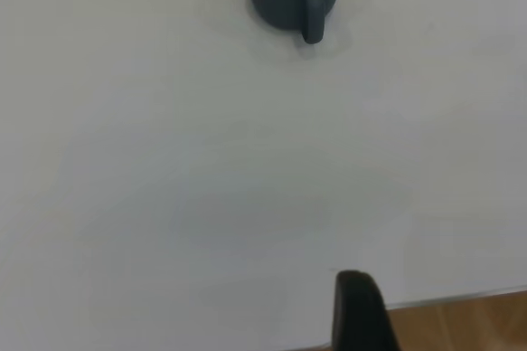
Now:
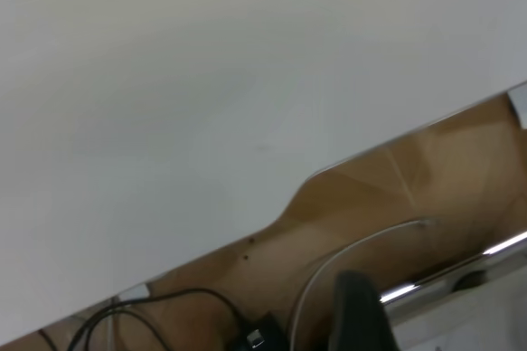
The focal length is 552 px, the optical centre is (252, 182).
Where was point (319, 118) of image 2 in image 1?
[395, 256]
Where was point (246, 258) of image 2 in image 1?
out of view
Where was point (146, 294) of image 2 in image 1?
out of view
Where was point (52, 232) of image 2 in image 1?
[128, 292]
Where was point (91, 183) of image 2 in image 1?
[175, 258]
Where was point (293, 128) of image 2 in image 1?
[368, 258]
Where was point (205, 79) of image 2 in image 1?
[298, 196]
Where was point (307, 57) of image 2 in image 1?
[395, 200]
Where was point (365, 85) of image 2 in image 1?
[445, 237]
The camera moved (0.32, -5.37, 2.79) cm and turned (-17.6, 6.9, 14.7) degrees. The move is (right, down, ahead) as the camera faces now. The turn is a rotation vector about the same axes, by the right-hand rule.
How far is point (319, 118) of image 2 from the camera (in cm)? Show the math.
Same point in image 1: (395, 256)
Lens distortion: small
Without the rotation = (395, 256) rotated by (17.6, -6.9, -14.7) degrees = (320, 57)
Shift in y = 57 - 118 = -61 px
Pixels from centre = 57 - 182 = -125 px
Depth = (focal length * move down - pixels from centre * move ahead) / shift = (552 * (-5.37) - (-125) * 2.79) / (-61) = (-2964.24 - (-348.75)) / (-61) = -2615.49 / (-61) = 42.9 cm
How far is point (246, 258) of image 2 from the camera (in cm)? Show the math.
Same point in image 1: out of view, so can't triangulate
Estimated depth ≈ 119.1 cm
